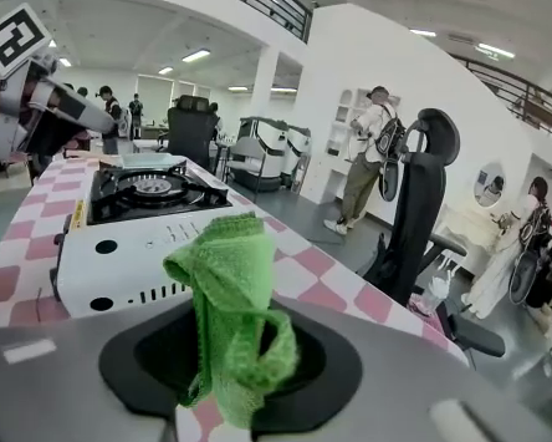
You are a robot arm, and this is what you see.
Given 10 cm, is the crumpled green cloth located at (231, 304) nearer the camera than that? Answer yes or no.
Yes.
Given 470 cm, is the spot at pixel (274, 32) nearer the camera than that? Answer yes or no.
Yes.
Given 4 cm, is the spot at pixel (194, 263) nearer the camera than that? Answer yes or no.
No.
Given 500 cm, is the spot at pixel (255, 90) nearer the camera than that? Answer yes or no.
Yes.
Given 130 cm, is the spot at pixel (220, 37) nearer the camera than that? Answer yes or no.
No.
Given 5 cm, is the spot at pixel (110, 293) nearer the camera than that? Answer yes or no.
No.
